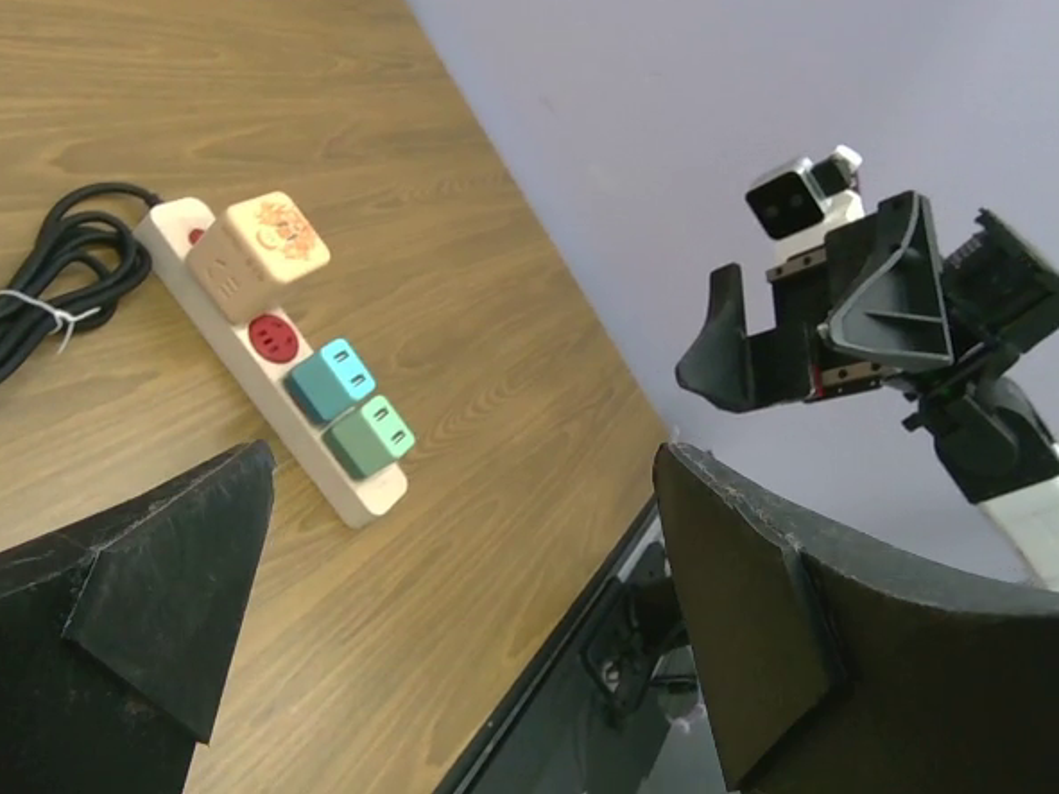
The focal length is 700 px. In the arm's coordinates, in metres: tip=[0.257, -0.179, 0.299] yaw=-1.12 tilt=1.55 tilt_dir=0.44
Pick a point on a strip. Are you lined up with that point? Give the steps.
Strip: at (181, 235)
Going straight down, the gripper lands at: (55, 700)
Error right in the image ≈ -0.029 m (measured in the arm's xy plane; from this camera angle, the point appears right of the landing spot)
Error up in the image ≈ 0.269 m
Image right, in the arm's axes = (cos(yaw), sin(yaw)) = (cos(-1.12), sin(-1.12)) = (0.436, -0.900)
Image up, in the arm's axes = (-sin(yaw), cos(yaw)) = (0.900, 0.436)
Move = error right * image right + error up * image up = -0.029 * (0.436, -0.900) + 0.269 * (0.900, 0.436) = (0.229, 0.143) m
Goal = tip + move = (0.257, -0.179) + (0.229, 0.143) = (0.486, -0.036) m
Length of the move = sqrt(0.229^2 + 0.143^2) = 0.270 m
Lined up (within 0.02 m)? 0.270 >= 0.02, so no
